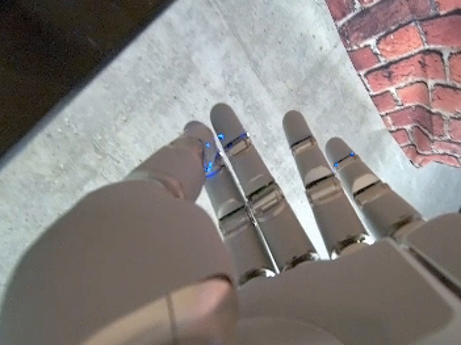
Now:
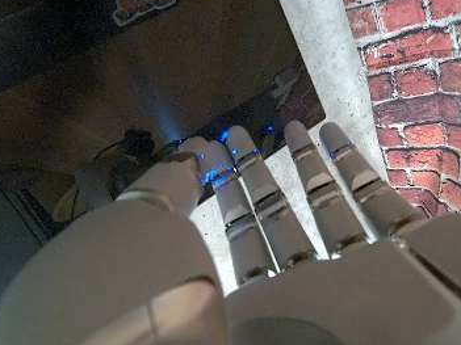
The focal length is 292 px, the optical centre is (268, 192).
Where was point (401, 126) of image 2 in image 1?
[373, 41]
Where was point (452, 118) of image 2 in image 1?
[424, 11]
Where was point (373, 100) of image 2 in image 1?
[336, 20]
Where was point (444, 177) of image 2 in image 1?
[432, 84]
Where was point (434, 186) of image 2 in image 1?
[423, 98]
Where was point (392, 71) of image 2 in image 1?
out of view
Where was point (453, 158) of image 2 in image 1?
[436, 58]
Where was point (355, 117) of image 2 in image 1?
[325, 50]
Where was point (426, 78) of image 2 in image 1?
out of view
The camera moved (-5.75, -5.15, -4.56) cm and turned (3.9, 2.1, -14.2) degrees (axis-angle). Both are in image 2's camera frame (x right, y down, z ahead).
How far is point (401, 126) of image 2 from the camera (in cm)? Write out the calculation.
In image 1: (373, 41)
Lens distortion: small, but non-square pixels can throw off triangulation
Depth ≈ 73.4 cm
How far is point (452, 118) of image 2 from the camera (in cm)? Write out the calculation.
In image 1: (424, 11)
Lens distortion: small, but non-square pixels can throw off triangulation
Depth ≈ 63.1 cm
